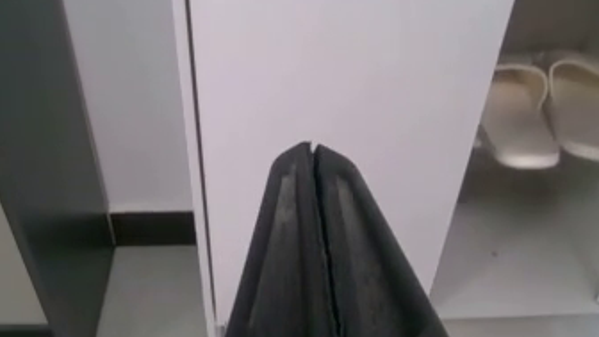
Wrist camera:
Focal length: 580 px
Operator: Along the viewing direction, how far away is the beige slippers at (562, 111)? Round it. Spell it out.
Robot: Twenty-five inches
Operator: How far back is the bottom shelf at (521, 275) relative to the point at (548, 100), as seen by the camera? Round it. Spell it out.
Robot: Four inches
Operator: How far apart, point to point, are the bottom shelf at (521, 275) and the beige slippers at (562, 111)? Round it. Spell it out.
Robot: Nine inches
Operator: What's the z-distance of the point at (555, 264) from the camera? Round it. Spell it out.
Robot: Thirty inches
Operator: Which is closer to the camera if you compare the point at (70, 49) and the point at (316, 73)?
Robot: The point at (316, 73)
Operator: farther from camera: the point at (321, 18) than the point at (52, 106)? Return a boolean.
Robot: False
Operator: the camera and the point at (589, 47) less than 48 inches apart? Return a boolean.
Robot: True
